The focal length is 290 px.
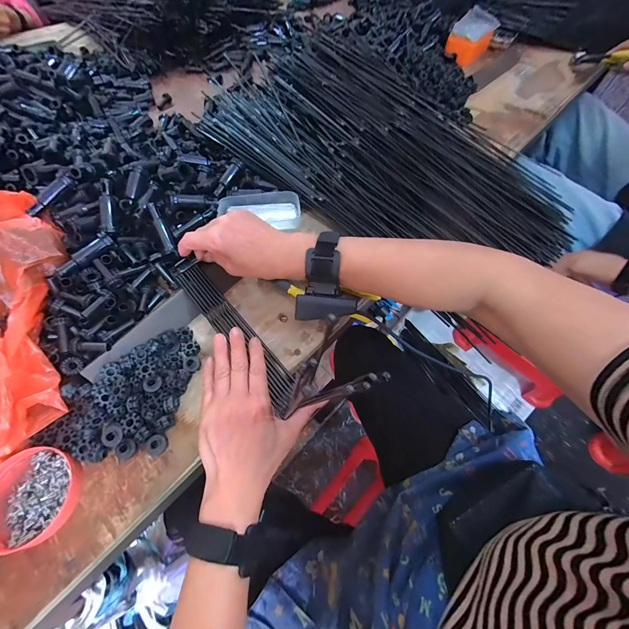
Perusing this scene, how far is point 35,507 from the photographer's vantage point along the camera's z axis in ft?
0.870

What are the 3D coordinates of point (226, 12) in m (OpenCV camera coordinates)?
(-0.211, -0.727, 0.703)

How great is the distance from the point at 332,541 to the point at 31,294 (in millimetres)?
456

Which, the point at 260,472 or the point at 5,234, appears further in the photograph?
the point at 5,234

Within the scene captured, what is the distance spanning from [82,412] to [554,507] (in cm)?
50.4

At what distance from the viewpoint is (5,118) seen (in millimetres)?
470

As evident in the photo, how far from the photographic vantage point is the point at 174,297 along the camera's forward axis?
363 mm

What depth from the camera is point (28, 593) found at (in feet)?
0.800

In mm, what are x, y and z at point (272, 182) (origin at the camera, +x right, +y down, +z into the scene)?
(-66, -208, 460)

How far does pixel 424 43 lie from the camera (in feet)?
2.397

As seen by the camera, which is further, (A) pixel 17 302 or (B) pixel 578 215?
(B) pixel 578 215

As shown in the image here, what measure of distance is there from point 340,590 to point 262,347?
29.1 cm

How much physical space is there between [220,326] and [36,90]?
57.9 cm

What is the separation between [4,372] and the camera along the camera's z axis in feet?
0.847

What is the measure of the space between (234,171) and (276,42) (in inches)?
22.53

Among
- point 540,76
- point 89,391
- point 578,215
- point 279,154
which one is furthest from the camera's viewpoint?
point 540,76

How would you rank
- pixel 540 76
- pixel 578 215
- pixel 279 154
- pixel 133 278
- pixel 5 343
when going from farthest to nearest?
pixel 540 76 → pixel 578 215 → pixel 279 154 → pixel 133 278 → pixel 5 343

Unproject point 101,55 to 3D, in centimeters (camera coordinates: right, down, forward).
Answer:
(-50.6, -61.6, 69.3)

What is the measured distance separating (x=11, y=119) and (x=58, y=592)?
659mm

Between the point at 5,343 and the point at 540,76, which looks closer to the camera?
the point at 5,343

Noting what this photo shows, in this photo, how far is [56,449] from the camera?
284 millimetres

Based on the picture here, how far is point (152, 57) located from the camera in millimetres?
670

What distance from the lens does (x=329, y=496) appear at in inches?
37.25
